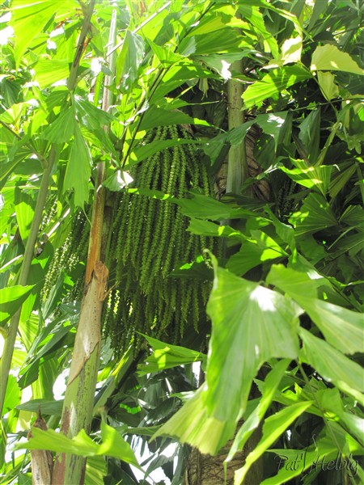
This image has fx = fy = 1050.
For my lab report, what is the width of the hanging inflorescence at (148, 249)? It measures about 1.4 feet.
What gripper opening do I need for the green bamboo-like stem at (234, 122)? Just about 0.2 feet.
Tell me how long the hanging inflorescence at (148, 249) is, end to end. About 2.3 feet.
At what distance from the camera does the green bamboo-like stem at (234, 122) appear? Looks like 12.0 feet.
